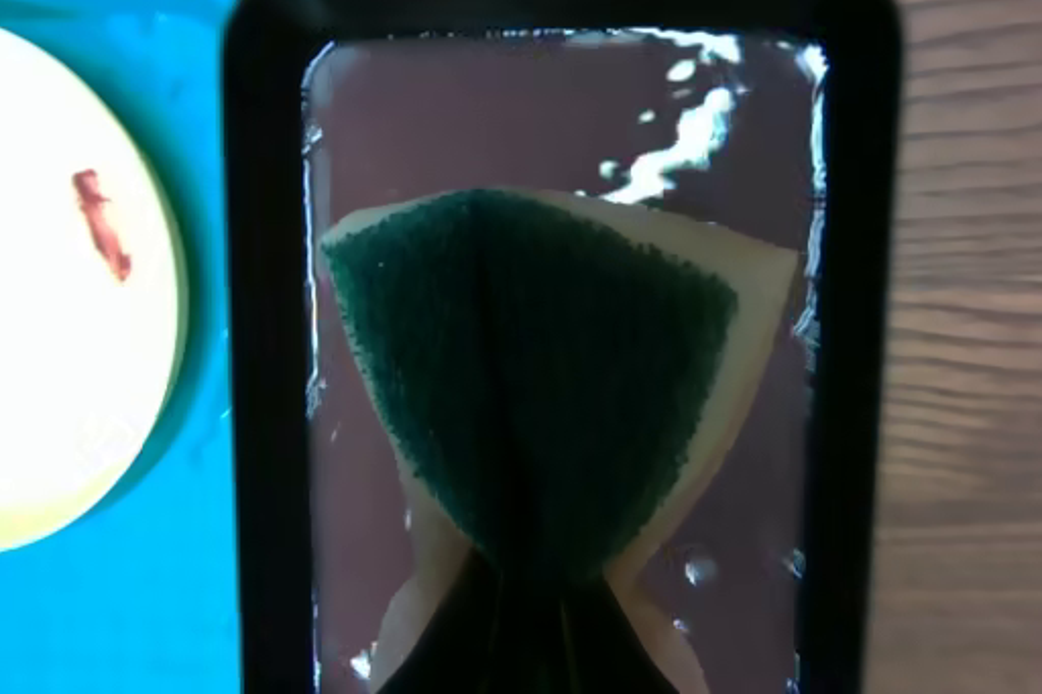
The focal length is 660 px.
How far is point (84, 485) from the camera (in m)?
0.242
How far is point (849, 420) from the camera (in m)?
0.198
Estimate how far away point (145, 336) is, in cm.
23.4
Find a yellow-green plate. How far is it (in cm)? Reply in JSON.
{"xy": [5, 328], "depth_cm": 24.1}
